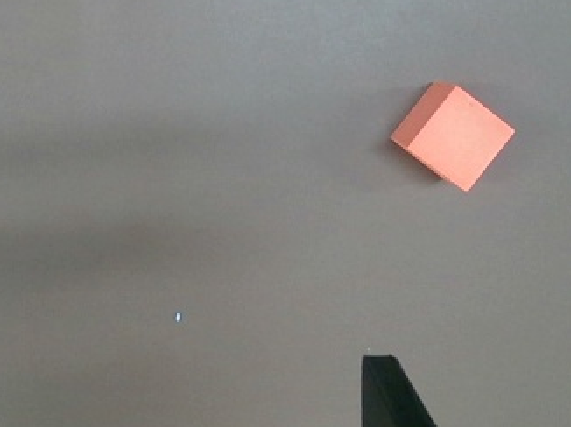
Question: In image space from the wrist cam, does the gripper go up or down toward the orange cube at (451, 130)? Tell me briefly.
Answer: It has to go up to point at the orange cube at (451, 130).

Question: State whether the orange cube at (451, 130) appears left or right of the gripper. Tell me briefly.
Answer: Going by the photo, right.

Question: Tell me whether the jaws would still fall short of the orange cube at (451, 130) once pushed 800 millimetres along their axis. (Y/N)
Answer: N.

